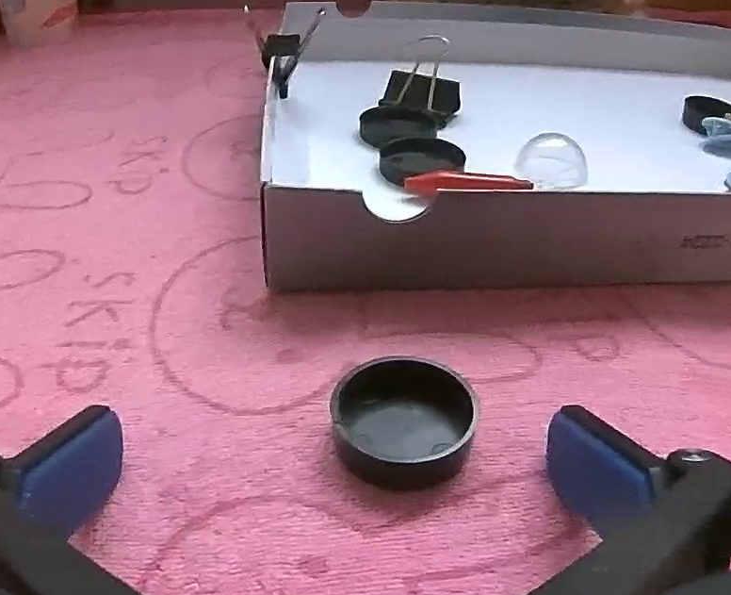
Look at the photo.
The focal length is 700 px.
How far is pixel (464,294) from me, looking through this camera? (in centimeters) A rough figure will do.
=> approximately 21 centimeters
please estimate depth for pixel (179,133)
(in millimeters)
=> approximately 300 millimeters
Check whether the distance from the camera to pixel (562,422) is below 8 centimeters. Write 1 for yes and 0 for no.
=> 0
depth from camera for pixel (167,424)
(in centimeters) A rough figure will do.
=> approximately 17 centimeters
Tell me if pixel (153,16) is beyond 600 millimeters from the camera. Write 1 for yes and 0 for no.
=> 0
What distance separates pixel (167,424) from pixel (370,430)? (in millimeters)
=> approximately 50 millimeters
